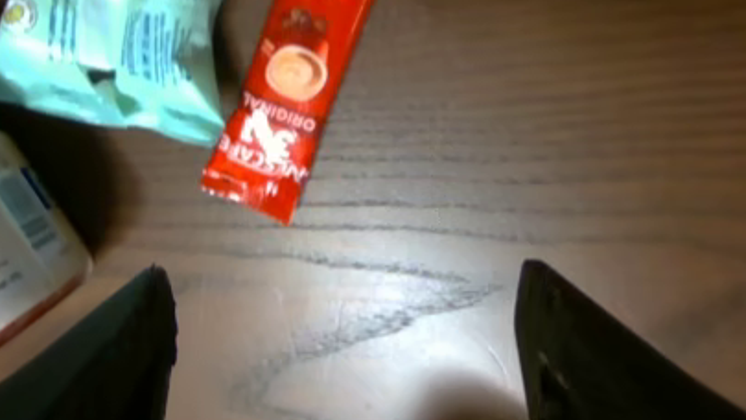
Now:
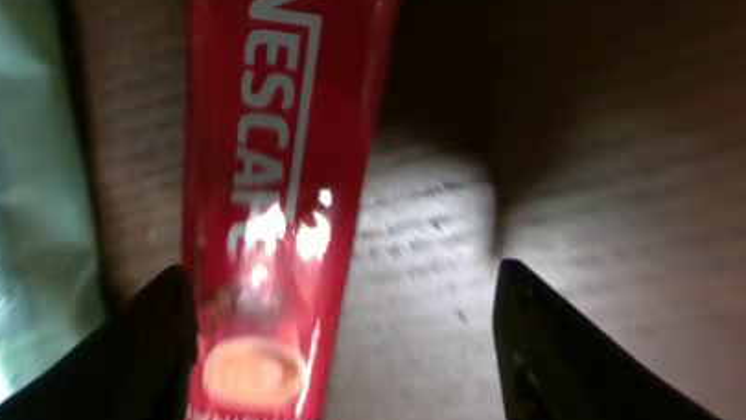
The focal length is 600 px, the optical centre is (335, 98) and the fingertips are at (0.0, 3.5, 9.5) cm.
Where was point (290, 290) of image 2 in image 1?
[331, 23]
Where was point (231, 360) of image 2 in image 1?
[285, 59]
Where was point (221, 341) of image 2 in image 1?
[284, 46]
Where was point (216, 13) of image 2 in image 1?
out of view
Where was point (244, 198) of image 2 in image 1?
out of view
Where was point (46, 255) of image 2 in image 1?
out of view
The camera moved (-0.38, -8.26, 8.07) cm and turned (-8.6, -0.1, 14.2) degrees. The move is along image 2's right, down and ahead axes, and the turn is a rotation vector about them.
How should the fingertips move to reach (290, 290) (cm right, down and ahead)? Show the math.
Same point in image 1: (331, 23)
Lens distortion: small
With the camera's turn undone = (331, 23) rotated by (8.6, 0.1, -14.2) degrees = (302, -67)
Parallax in y = -67 - 290 = -357 px
Pixels from centre = -67 - 98 = -165 px
Depth = (focal length * move down - pixels from centre * move ahead) / parallax = (600 * (-8.26) - (-165) * 8.07) / (-357) = (-4956 - (-1331.55)) / (-357) = -3624.45 / (-357) = 10.2 cm
Right of the camera = (x - centre x) * depth / focal length = (290 - 335) * 10.2 / 600 = -0.8 cm
Down from the camera = (y - centre y) * depth / focal length = (290 - 98) * 10.2 / 600 = 3.3 cm
Offset = (right, down, depth) - fingertips = (-0.8, 3.3, 10.2) - (0.0, 3.5, 9.5) = (-0.8, -0.2, 0.7) cm
Between the fingers? maybe
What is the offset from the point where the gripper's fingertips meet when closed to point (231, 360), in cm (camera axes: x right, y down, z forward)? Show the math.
Same point in image 1: (285, 59)
Lens distortion: small
With the camera's turn undone = (285, 59) rotated by (8.6, 0.1, -14.2) degrees = (266, -18)
Parallax in y = -18 - 360 = -378 px
Pixels from centre = -18 - 98 = -116 px
Depth = (focal length * move down - pixels from centre * move ahead) / parallax = (600 * (-8.26) - (-116) * 8.07) / (-378) = (-4956 - (-936.12)) / (-378) = -4019.88 / (-378) = 10.6 cm
Right of the camera = (x - centre x) * depth / focal length = (231 - 335) * 10.6 / 600 = -1.8 cm
Down from the camera = (y - centre y) * depth / focal length = (360 - 98) * 10.6 / 600 = 4.6 cm
Offset = (right, down, depth) - fingertips = (-1.8, 4.6, 10.6) - (0.0, 3.5, 9.5) = (-1.8, 1.1, 1.1) cm
Between the fingers? maybe
